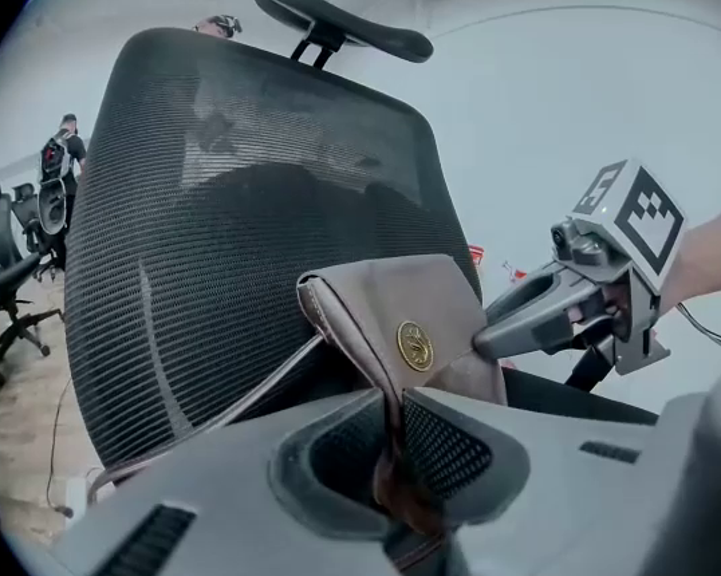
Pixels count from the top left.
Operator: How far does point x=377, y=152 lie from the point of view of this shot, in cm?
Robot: 25 cm
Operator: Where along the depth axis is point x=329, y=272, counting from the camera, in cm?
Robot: 11 cm
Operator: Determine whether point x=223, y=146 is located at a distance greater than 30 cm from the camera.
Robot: no
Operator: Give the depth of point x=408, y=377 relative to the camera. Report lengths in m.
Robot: 0.11 m
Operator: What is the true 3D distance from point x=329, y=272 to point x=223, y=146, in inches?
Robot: 6 in
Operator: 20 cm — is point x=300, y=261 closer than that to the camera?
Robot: yes
